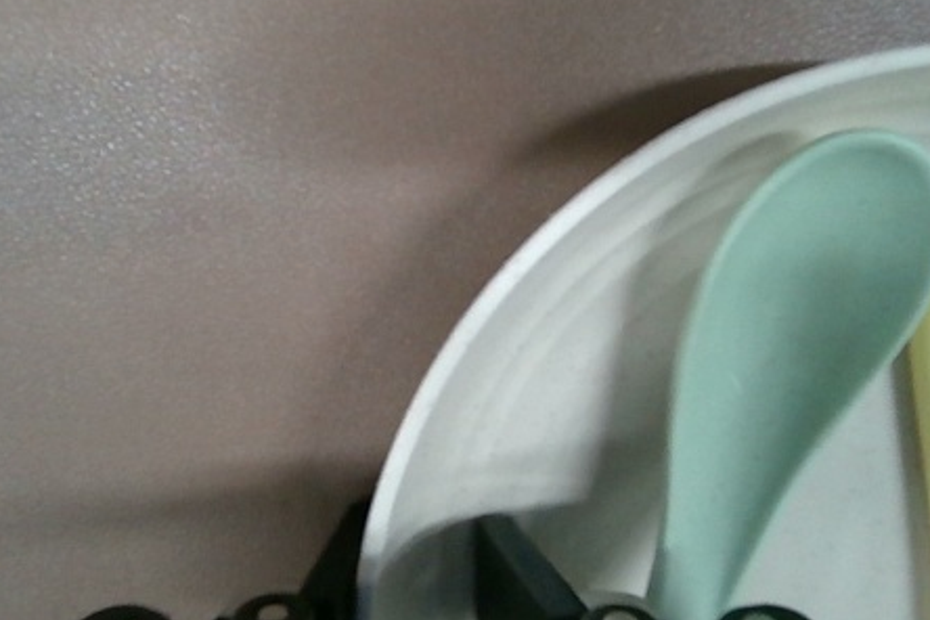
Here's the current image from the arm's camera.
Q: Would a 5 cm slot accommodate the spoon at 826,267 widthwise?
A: Yes.
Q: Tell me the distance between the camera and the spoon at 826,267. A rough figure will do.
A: Around 13 cm.
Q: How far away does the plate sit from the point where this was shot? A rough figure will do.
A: 14 cm or so.
